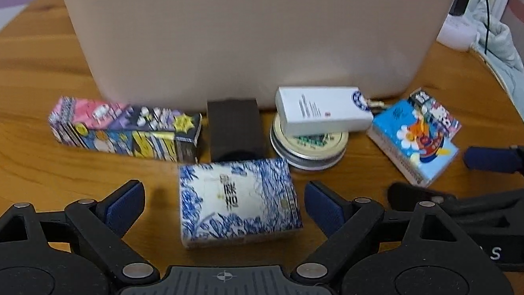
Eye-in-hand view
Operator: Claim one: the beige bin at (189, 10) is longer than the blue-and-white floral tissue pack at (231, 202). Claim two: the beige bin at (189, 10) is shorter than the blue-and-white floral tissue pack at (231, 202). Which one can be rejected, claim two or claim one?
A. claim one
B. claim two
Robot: B
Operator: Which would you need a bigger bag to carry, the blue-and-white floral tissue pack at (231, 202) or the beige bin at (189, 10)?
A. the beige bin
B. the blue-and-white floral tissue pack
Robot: A
